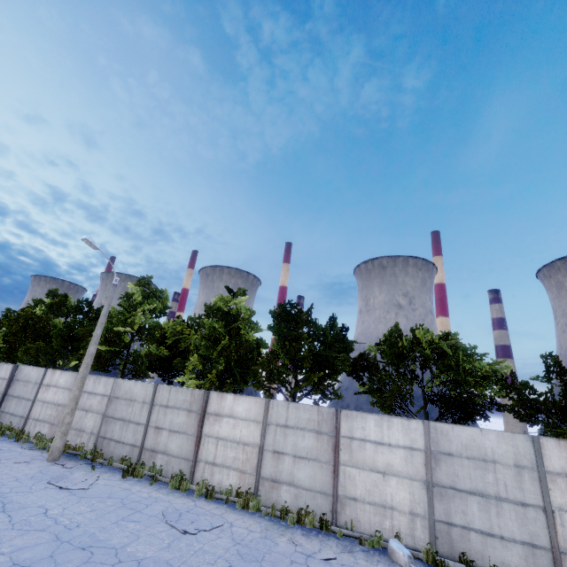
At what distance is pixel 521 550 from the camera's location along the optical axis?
8.00 metres

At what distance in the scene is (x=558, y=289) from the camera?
72.8 meters

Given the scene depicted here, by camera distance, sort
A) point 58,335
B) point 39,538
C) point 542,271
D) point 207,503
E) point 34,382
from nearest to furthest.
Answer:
point 39,538, point 207,503, point 34,382, point 58,335, point 542,271

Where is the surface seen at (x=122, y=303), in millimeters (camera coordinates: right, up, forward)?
(-11627, -1441, 20500)

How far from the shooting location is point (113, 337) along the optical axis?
19938 millimetres

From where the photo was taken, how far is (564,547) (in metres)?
7.74

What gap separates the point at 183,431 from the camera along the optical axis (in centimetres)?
1282

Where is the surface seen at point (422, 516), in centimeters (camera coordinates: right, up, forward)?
(440, -738, 899)

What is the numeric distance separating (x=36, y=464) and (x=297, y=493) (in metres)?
11.1

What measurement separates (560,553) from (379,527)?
4.71 metres

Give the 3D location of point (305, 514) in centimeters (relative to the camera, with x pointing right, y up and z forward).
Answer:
(76, -810, 995)

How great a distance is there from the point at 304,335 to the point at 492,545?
999cm

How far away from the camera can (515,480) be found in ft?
28.1

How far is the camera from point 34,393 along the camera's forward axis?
17.3 meters

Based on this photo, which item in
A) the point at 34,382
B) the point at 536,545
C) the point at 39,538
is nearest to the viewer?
the point at 39,538

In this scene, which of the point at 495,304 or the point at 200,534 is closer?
the point at 200,534

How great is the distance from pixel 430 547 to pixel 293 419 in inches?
219

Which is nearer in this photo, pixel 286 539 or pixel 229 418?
pixel 286 539

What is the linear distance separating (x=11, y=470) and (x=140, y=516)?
660cm

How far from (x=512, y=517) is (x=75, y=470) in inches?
626

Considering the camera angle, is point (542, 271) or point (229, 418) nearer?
point (229, 418)

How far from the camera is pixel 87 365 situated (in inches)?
557

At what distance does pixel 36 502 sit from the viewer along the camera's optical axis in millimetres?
8820
